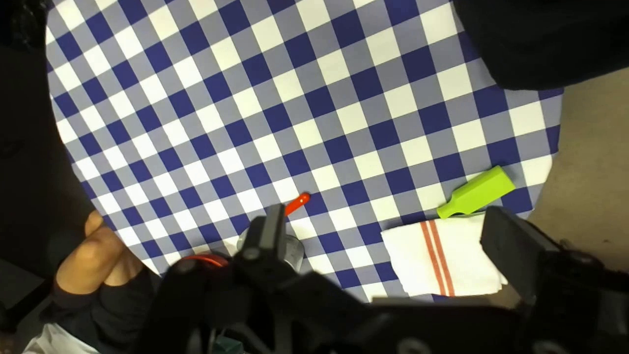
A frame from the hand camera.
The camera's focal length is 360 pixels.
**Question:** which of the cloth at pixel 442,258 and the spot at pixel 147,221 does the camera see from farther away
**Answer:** The spot at pixel 147,221 sits farther back.

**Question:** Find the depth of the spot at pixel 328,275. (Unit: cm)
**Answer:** It's about 74.0 cm away.

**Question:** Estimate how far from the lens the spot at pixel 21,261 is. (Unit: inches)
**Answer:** The spot at pixel 21,261 sits about 81.3 in away.

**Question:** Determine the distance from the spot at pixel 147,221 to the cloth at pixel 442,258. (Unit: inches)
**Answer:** ~24.1 in

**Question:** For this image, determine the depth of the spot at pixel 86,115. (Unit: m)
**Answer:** I'd estimate 0.711 m.

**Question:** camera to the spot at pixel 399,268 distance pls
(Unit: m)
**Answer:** Estimated at 0.680 m.

